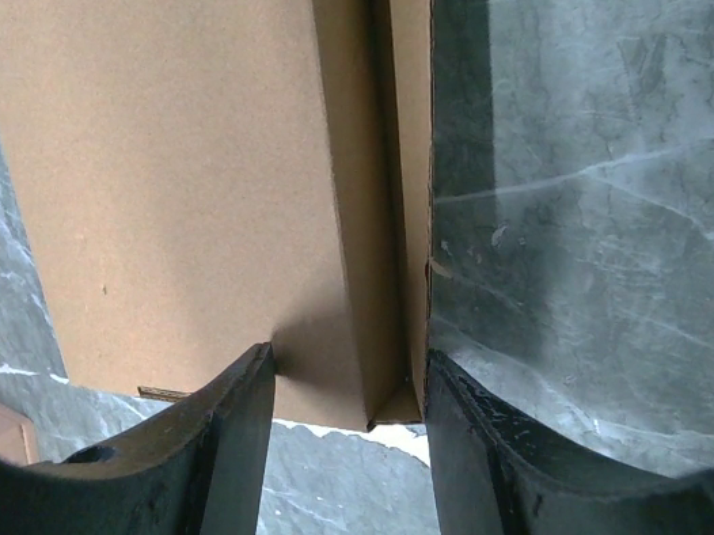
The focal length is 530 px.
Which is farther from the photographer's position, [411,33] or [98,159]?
[98,159]

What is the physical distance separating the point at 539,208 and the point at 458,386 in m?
0.056

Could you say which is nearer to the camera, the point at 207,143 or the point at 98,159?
the point at 207,143

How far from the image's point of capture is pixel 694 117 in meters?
0.119

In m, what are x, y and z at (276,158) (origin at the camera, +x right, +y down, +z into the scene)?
(-0.020, -0.027, 0.134)

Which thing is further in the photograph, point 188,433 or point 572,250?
point 572,250

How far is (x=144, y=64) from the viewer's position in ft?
0.476

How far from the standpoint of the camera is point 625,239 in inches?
5.15

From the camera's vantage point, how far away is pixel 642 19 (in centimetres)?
11.9

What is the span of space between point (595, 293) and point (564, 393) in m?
0.030

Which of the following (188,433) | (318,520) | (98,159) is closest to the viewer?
(188,433)

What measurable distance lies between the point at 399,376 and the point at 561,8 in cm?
10.3

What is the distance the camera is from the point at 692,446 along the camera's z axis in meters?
0.135

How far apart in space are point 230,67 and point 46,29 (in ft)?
0.226

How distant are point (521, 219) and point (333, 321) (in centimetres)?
5.7

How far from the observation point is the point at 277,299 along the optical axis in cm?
14.5

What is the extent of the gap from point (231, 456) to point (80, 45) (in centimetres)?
12.8

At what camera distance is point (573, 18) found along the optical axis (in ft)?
0.410

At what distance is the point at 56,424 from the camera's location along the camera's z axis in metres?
0.276

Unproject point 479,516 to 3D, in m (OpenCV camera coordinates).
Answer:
(0.019, 0.038, 0.079)

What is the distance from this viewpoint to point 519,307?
147mm

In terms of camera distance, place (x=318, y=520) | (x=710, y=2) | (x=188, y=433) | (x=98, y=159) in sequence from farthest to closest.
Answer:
(x=318, y=520) > (x=98, y=159) > (x=710, y=2) > (x=188, y=433)

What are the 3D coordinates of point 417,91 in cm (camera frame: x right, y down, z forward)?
(1.5, -4.4, 13.5)
